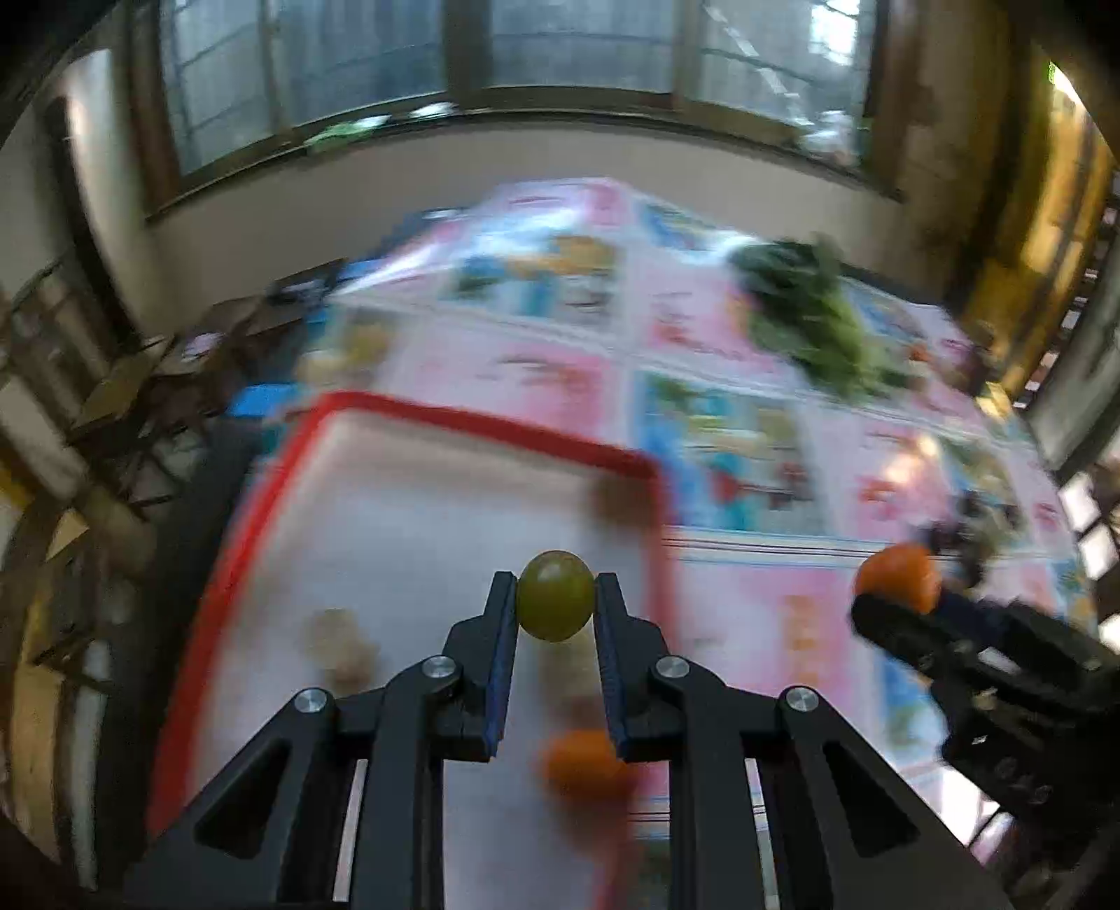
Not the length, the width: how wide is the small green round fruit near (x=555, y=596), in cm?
2.0 cm

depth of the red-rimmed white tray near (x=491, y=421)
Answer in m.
0.212 m

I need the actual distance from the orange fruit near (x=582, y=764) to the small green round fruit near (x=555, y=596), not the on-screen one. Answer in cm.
7.2 cm

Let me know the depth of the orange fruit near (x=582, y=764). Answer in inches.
4.8 in

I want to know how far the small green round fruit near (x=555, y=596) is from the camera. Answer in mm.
103 mm

